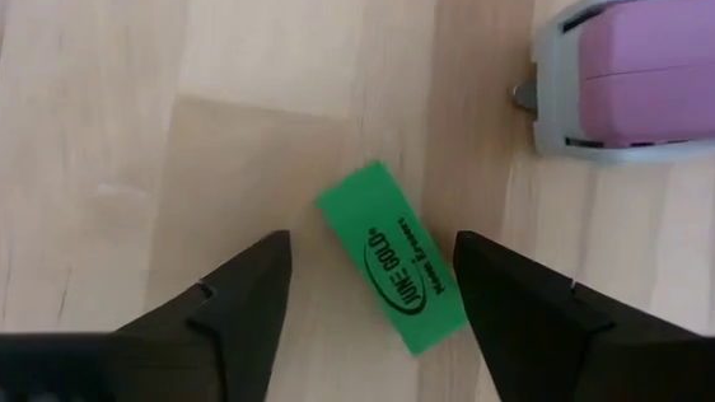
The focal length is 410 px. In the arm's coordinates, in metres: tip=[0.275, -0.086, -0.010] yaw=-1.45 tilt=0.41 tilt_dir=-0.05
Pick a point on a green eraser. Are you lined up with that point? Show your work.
Green eraser: pixel (396, 256)
Where the gripper would land: (378, 246)
Offset right in the image ≈ 0.004 m
Offset up in the image ≈ -0.001 m
Image right, in the arm's axes = (cos(yaw), sin(yaw)) = (cos(-1.45), sin(-1.45)) = (0.121, -0.993)
Image up, in the arm's axes = (-sin(yaw), cos(yaw)) = (0.993, 0.121)
Move = offset right × image right + offset up × image up = 0.004 × (0.121, -0.993) + (-0.001) × (0.993, 0.121) = (-0.001, -0.004) m
New position = tip + move = (0.275, -0.086) + (-0.001, -0.004) = (0.274, -0.090) m
Length of the move = √((-0.001)² + (-0.004)²) = 0.004 m
Lined up (within 0.02 m)? 0.004 < 0.02, so yes
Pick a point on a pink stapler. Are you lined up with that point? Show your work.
Pink stapler: pixel (660, 65)
Where the gripper would land: (378, 246)
Offset right in the image ≈ 0.042 m
Offset up in the image ≈ 0.036 m
Image right, in the arm's axes = (cos(yaw), sin(yaw)) = (cos(-1.45), sin(-1.45)) = (0.121, -0.993)
Image up, in the arm's axes = (-sin(yaw), cos(yaw)) = (0.993, 0.121)
Move = offset right × image right + offset up × image up = 0.042 × (0.121, -0.993) + 0.036 × (0.993, 0.121) = (0.041, -0.037) m
New position = tip + move = (0.275, -0.086) + (0.041, -0.037) = (0.316, -0.123) m
Length of the move = √(0.041² + (-0.037)²) = 0.055 m
Lined up (within 0.02 m)? 0.055 ≥ 0.02, so no
